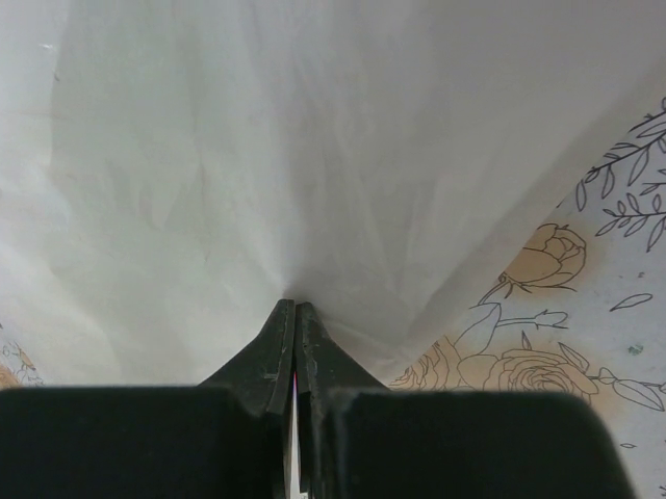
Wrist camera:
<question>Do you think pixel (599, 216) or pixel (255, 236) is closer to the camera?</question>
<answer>Pixel (599, 216) sits closer.</answer>
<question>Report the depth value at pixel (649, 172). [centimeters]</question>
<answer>I'd say 9.7 cm.</answer>
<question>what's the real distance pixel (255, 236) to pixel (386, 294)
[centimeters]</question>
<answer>Estimated: 4.6 cm.</answer>
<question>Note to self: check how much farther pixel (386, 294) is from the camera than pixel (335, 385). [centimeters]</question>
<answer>Pixel (386, 294) is farther by 5.5 cm.</answer>
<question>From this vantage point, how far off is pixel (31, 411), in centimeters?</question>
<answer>Around 3.1 cm.</answer>
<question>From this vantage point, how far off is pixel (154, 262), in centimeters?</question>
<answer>About 17.2 cm from the camera.</answer>
